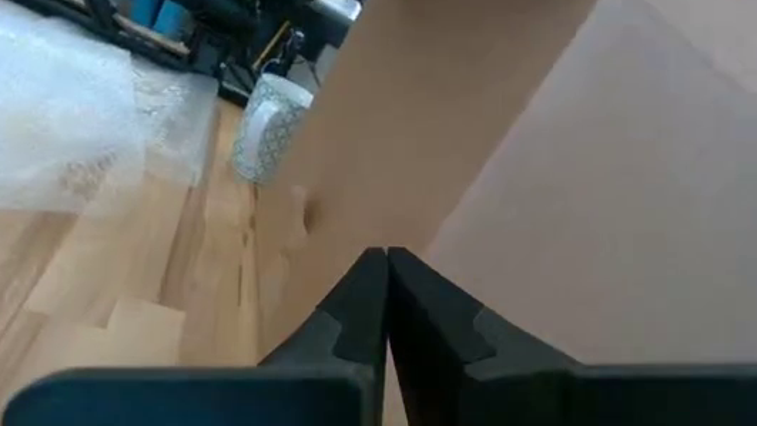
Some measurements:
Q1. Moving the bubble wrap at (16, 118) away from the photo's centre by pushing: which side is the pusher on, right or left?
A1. Right.

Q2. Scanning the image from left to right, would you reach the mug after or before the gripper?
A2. Before.

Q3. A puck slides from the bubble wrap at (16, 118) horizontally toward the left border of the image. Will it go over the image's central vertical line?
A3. No.

